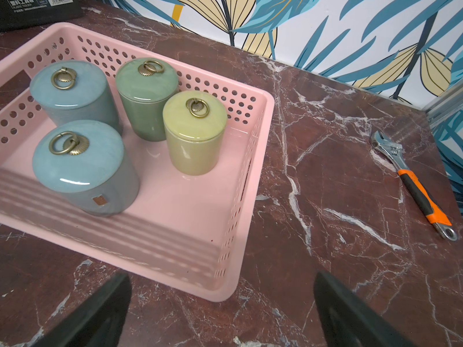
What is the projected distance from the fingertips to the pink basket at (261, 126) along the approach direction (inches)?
8 inches
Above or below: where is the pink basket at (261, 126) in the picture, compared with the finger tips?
above
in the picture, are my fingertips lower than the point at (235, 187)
yes
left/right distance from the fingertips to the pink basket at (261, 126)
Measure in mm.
right: 50 millimetres
